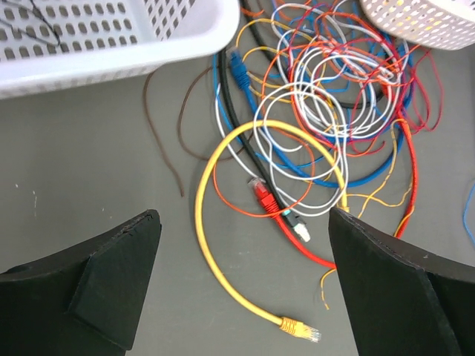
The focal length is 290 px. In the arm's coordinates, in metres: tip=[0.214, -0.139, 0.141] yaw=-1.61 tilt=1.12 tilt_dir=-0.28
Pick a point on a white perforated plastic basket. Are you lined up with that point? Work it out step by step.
White perforated plastic basket: pixel (113, 38)
Where the gripper would land if lowered straight down: (184, 224)
Gap right in the picture ≈ -0.072 m
Gap up in the picture ≈ 0.159 m
Picture right, in the arm's axes = (cos(yaw), sin(yaw)) = (cos(-1.61), sin(-1.61)) = (-0.039, -0.999)
Picture up, in the arm's axes = (-sin(yaw), cos(yaw)) = (0.999, -0.039)
Move = gap right × picture right + gap up × picture up = -0.072 × (-0.039, -0.999) + 0.159 × (0.999, -0.039) = (0.162, 0.066) m
Target = tip + move = (0.214, -0.139) + (0.162, 0.066) = (0.376, -0.073) m
Distance to move = √(0.162² + 0.066²) = 0.175 m
Lined up (within 0.02 m)? 0.175 ≥ 0.02, so no
